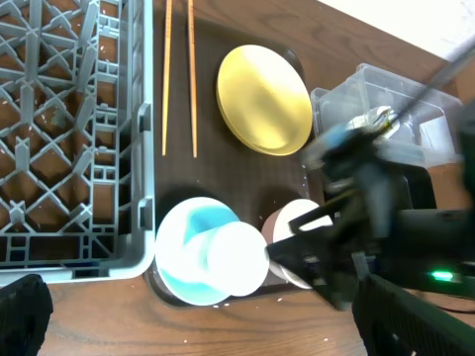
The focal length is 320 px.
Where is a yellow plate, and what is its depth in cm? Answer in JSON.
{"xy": [264, 103], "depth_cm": 51.7}
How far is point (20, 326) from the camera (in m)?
0.085
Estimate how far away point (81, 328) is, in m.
0.334
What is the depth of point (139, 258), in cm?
28.5
